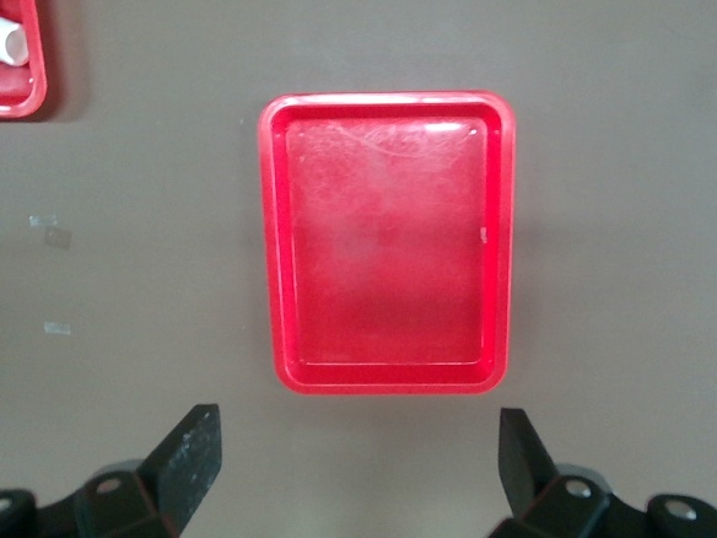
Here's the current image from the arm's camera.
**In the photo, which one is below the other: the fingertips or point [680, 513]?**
Point [680, 513]

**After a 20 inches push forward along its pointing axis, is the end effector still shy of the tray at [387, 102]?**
No

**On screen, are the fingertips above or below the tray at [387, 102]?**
Below

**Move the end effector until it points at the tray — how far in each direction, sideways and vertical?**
Right 0.2 inches / up 6.6 inches

